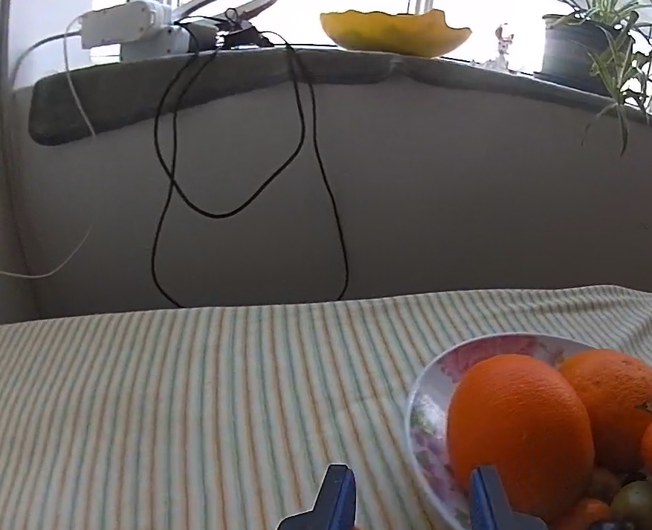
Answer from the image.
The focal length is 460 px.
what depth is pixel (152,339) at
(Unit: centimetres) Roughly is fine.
I'd estimate 31 centimetres.
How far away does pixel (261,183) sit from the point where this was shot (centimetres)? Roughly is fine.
Around 51 centimetres.
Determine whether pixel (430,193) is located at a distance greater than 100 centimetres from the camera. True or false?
False
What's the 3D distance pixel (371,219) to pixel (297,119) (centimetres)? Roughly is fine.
Roughly 16 centimetres.
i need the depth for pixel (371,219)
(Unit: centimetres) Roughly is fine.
Somewhere near 56 centimetres.
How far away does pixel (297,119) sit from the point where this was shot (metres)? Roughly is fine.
The depth is 0.48 metres.
